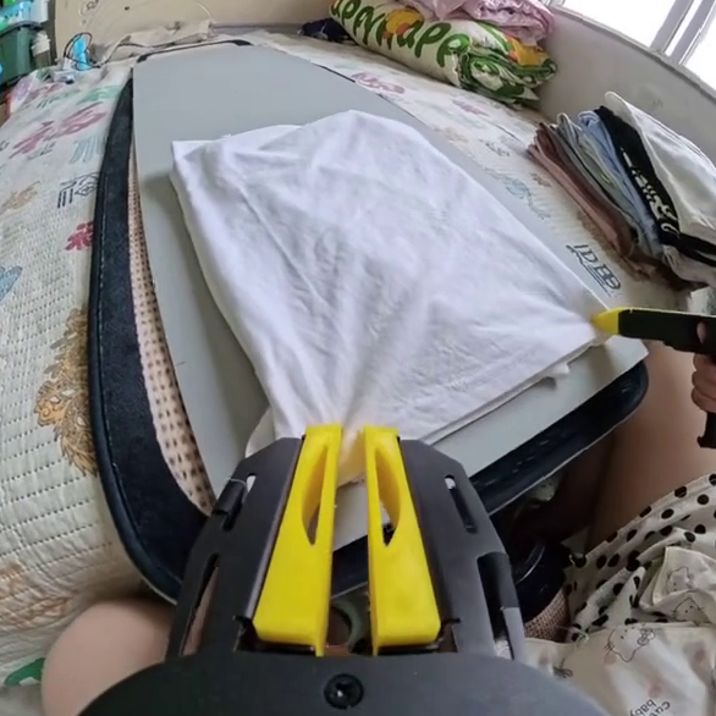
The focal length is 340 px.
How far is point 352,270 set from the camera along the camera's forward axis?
43.2 centimetres

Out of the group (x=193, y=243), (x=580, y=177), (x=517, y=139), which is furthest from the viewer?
(x=517, y=139)

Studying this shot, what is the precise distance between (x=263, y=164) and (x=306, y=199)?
14.6 centimetres

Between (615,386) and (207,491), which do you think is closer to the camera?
(207,491)

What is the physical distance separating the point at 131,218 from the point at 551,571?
110.4cm

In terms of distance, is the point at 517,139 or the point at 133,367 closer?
the point at 133,367

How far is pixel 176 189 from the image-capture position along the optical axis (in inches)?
21.92

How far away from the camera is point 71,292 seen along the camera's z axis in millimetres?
432

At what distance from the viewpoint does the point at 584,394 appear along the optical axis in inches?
18.51

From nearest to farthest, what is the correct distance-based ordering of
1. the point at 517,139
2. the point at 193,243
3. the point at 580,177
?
the point at 193,243
the point at 580,177
the point at 517,139

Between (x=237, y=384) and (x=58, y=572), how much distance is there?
1.043ft

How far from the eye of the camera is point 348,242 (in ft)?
1.45

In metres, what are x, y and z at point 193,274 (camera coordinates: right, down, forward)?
(-0.229, -0.125, 0.454)

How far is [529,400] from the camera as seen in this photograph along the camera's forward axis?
433 millimetres

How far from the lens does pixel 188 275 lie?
1.478 feet

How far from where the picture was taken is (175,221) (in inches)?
20.08

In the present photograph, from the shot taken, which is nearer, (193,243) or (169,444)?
(169,444)

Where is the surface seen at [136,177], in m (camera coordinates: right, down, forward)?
(-0.451, -0.398, 0.590)

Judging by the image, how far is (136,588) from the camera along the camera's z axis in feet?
1.02

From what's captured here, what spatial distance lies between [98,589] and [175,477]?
8.11 inches

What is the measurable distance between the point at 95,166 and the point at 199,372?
2.374 ft

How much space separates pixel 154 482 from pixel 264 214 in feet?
1.32

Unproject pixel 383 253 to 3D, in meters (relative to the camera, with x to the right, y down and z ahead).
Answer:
(0.031, -0.131, 0.425)
